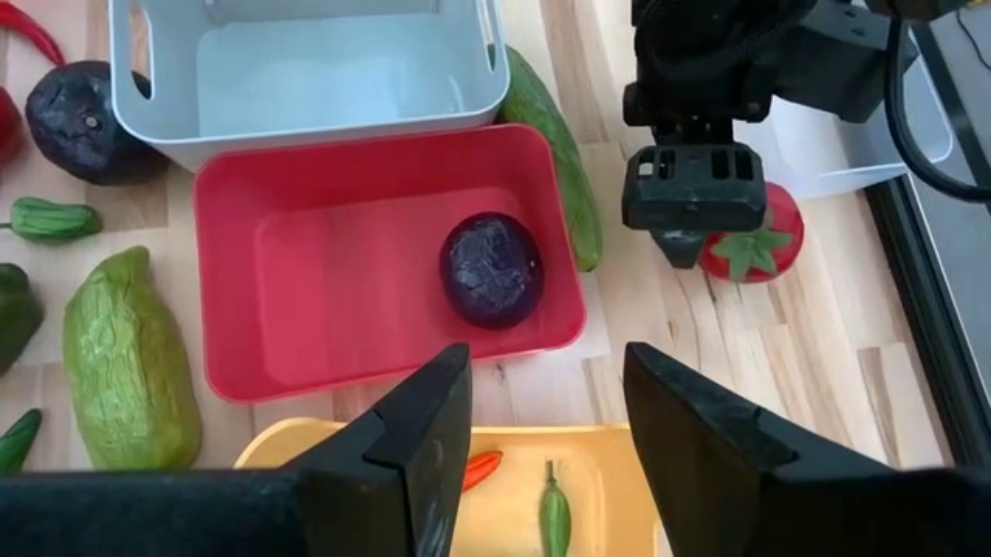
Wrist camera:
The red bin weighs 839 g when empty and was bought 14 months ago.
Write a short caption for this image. A robot gripper above colourful bins and vegetables on a wooden table.
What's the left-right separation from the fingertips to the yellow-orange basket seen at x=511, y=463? 0.005 metres to the left, roughly.
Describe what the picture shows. Black gripper jaws reach over a wooden surface with a red bin holding a round dark purple item, a pale grey-blue bin, a yellow-orange bin with a red and a green piece in it, and assorted vegetables around them, while another black robotic device sits near a tomato.
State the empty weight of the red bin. 839 g
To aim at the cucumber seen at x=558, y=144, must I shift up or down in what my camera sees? Up, in the camera frame.
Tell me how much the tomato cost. I can't tell the tomato's price from the photo.
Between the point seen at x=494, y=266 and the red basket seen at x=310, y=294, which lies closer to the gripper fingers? Closer one's the point seen at x=494, y=266.
